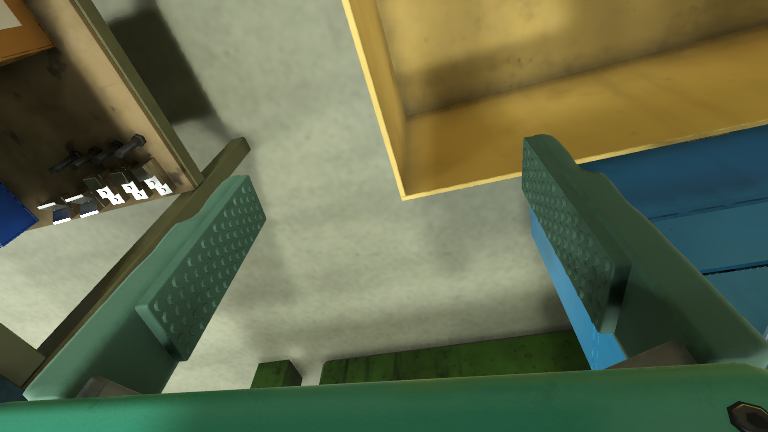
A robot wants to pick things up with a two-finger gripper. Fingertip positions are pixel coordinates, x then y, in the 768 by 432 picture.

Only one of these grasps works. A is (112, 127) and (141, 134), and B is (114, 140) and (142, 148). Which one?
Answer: B

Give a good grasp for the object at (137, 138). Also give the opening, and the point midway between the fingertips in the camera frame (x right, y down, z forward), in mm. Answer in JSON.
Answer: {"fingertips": [[114, 136], [144, 157]], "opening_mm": 61, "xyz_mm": [-501, -135, 727]}

